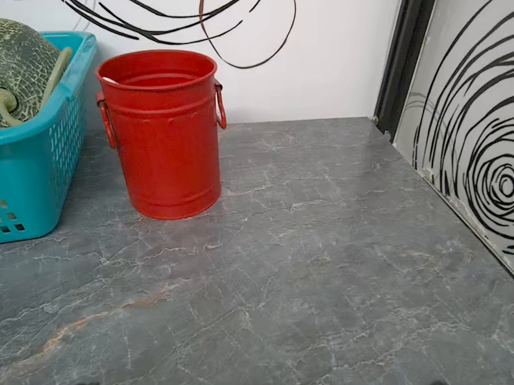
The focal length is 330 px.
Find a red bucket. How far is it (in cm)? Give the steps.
Location: (158, 179)
Opposite edges: (154, 51), (175, 218)
Span in pixels = √((175 - 154)² + (218 - 51)²) = 168 px
Actual span ≈ 14.7 cm
Depth = focal length × actual span / span in pixels = 330 × 14.7 / 168 = 28.9 cm
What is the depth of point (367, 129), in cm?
46.5
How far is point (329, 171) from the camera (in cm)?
38.1
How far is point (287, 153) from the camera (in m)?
0.41
